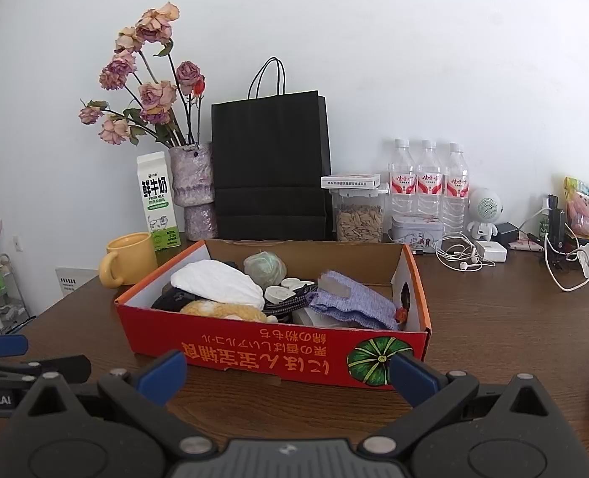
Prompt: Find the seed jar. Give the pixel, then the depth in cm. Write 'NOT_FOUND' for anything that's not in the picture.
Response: (358, 220), 64 cm

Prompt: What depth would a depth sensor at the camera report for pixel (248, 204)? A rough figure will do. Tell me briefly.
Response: About 70 cm from the camera.

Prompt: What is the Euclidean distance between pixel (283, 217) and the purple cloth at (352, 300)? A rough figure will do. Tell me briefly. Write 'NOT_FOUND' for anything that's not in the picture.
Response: It comes to 39 cm.

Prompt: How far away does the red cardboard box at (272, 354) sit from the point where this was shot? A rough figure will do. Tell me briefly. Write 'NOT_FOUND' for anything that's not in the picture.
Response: Roughly 28 cm.

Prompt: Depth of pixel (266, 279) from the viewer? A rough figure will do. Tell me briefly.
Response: 45 cm from the camera.

